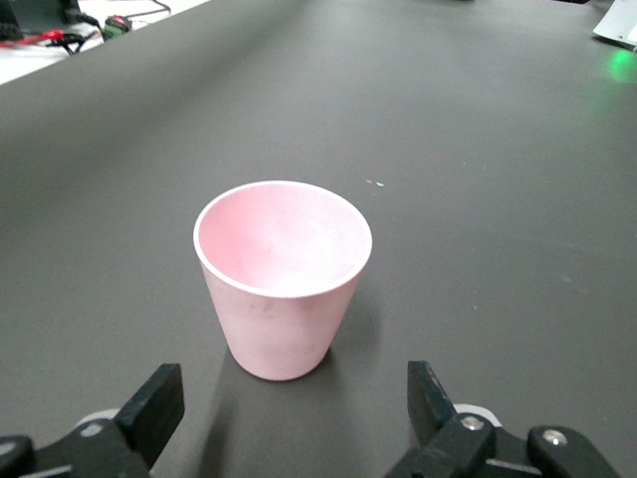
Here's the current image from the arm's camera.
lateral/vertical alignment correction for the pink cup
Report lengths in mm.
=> 11 mm to the left; 56 mm up
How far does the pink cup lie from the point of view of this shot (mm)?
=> ~214 mm
